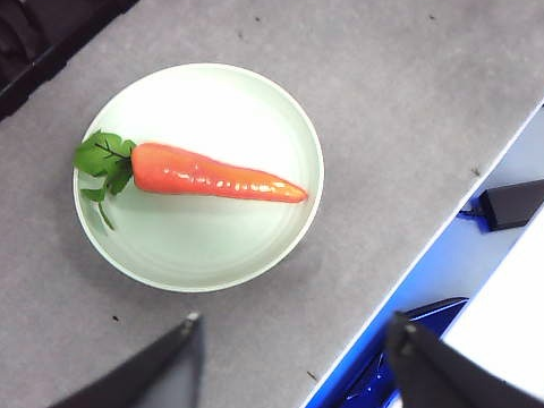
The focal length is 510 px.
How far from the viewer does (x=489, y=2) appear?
19.36 inches

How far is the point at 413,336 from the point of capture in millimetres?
111

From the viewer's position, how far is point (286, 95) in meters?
0.44

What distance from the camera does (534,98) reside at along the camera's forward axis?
45.1 cm

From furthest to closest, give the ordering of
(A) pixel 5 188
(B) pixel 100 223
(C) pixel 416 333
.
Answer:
(A) pixel 5 188
(B) pixel 100 223
(C) pixel 416 333

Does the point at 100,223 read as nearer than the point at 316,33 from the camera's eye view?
Yes

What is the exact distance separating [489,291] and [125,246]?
0.29m

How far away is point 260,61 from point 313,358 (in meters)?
0.27

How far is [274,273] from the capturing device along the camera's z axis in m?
0.41

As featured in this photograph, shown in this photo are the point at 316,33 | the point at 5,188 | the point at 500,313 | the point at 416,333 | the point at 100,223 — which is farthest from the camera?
the point at 316,33

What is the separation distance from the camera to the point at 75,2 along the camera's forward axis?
1.663 ft

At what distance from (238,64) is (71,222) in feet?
0.66

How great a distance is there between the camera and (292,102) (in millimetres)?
443

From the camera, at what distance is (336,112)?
0.46 metres

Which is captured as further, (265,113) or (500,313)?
(265,113)

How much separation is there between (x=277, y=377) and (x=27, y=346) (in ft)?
0.63

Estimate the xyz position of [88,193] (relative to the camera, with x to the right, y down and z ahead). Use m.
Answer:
(-0.146, -0.008, 0.420)

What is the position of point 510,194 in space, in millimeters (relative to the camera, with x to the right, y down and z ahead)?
(548, -22, 1164)

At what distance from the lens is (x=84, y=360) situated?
1.292 ft

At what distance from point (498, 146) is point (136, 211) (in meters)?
0.31

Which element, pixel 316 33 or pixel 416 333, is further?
pixel 316 33

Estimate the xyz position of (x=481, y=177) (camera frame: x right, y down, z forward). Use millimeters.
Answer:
(176, -22, 428)

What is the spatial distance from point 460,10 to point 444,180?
0.18 m
